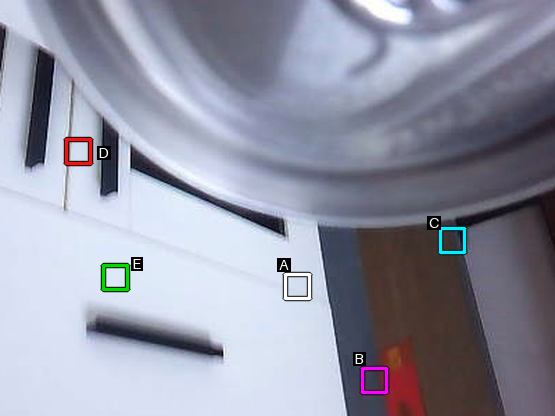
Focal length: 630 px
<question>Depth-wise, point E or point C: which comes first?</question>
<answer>point E</answer>
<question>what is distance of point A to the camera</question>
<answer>78.5 cm</answer>
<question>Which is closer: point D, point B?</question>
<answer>point D</answer>
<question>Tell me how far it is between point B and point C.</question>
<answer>72.2 cm</answer>
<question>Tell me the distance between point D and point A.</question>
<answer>33.2 cm</answer>
